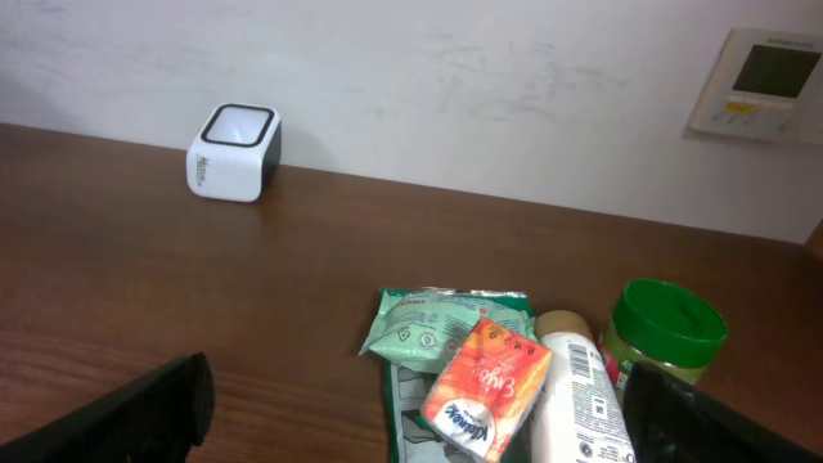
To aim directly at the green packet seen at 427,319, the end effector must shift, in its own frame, down.
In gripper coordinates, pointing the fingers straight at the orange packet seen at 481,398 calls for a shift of 1.7 inches to the right and 4.7 inches down.
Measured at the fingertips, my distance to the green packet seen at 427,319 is 8.7 inches.
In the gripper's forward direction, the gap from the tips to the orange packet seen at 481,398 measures 4.3 inches.
